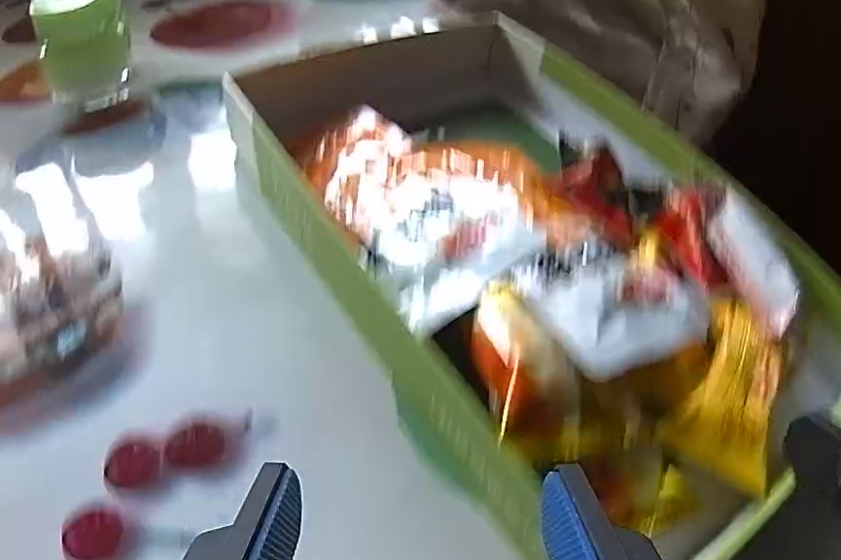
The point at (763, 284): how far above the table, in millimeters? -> 39
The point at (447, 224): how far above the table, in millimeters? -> 31
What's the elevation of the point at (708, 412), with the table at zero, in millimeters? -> 30
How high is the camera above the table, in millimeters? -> 158
